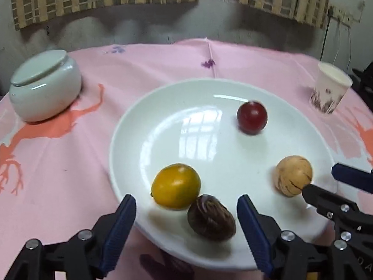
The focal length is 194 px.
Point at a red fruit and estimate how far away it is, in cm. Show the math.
Pixel: (251, 117)
Opposite edges: (252, 100), (252, 135)
Size in pixels = 135 - 100 = 35 px
True size ≈ 4.3 cm
Depth = focal length * true size / size in pixels = 194 * 4.3 / 35 = 23.8 cm
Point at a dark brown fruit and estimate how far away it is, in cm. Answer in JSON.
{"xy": [210, 217], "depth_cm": 14.0}
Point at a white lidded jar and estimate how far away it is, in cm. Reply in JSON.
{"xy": [45, 85], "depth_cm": 21.7}
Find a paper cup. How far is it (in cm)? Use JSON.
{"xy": [330, 88], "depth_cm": 24.3}
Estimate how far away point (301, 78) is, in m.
0.36
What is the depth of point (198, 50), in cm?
40.4
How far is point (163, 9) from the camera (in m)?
0.70
